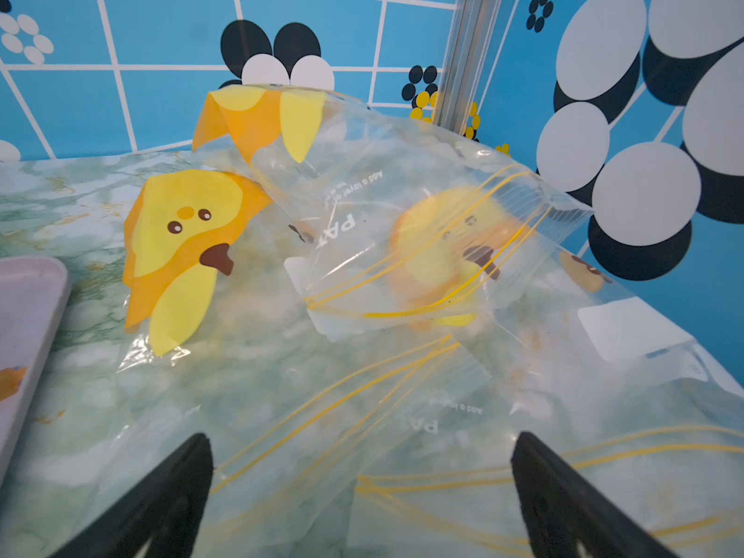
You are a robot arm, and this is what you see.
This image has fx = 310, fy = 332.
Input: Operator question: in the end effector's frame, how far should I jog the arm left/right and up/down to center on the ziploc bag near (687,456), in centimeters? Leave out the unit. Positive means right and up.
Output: (+18.8, -7.8)
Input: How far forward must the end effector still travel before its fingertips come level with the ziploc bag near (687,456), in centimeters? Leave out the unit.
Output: 5.3
